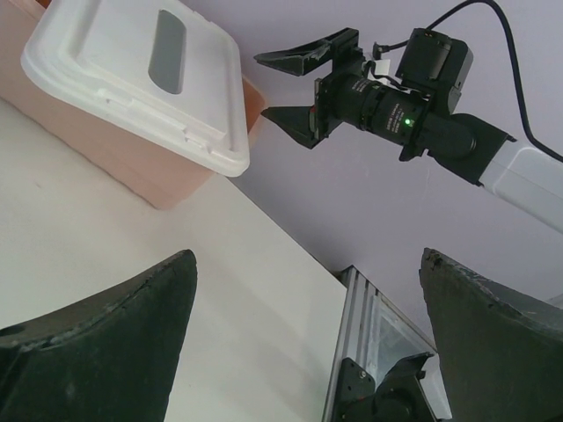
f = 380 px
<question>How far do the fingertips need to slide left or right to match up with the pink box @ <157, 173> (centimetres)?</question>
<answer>18.1 centimetres left, more or less.</answer>
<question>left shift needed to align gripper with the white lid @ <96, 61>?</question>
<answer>Yes.</answer>
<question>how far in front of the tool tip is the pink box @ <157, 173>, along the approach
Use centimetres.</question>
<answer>24.1 centimetres more.</answer>
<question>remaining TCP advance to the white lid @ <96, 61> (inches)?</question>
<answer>I'd say 8.9 inches.</answer>
